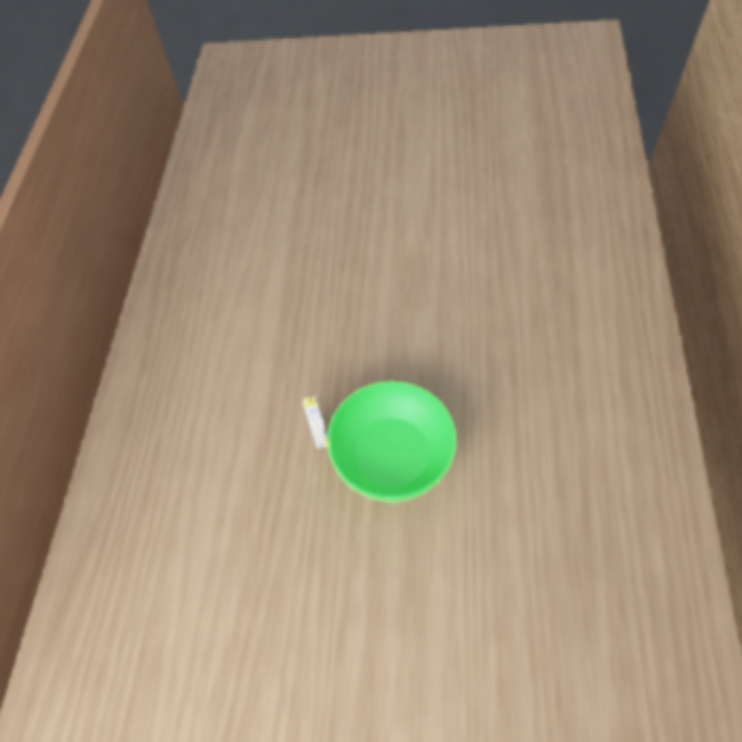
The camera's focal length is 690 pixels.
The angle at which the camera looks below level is 60°.
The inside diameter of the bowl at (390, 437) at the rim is 14.7 cm.
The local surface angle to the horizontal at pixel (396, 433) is 0°.
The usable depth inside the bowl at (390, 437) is 4.1 cm.
